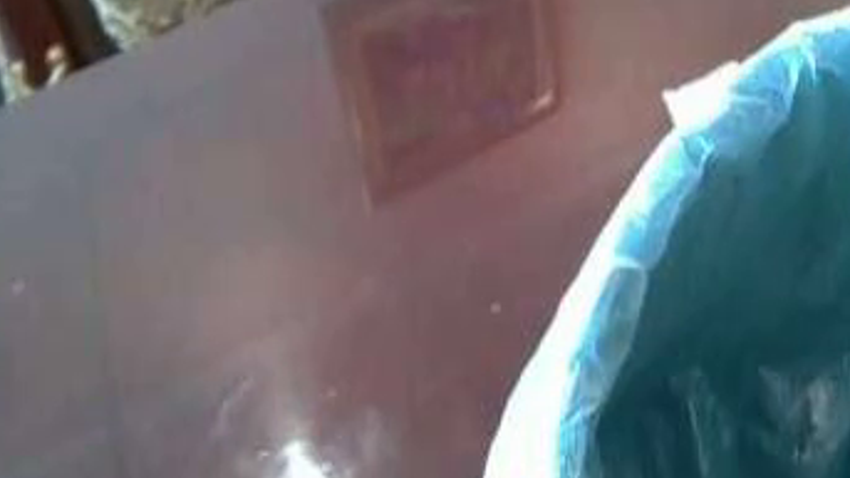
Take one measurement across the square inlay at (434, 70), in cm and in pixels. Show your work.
Real size ≈ 22.0 cm
Endpoints: (347, 108), (554, 19)
Apparent size = √((554 - 347)² + (108 - 19)²) = 225 px
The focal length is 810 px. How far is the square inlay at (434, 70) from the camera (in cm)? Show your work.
Depth = focal length · real size / apparent size = 810 · 22.0 / 225 = 79.2 cm
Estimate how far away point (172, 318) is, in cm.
66.0
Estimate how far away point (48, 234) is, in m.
0.735
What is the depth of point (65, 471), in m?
0.590
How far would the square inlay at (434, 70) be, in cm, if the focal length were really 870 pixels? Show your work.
Depth = focal length · real size / apparent size = 870 · 22.0 / 225 = 85.1 cm
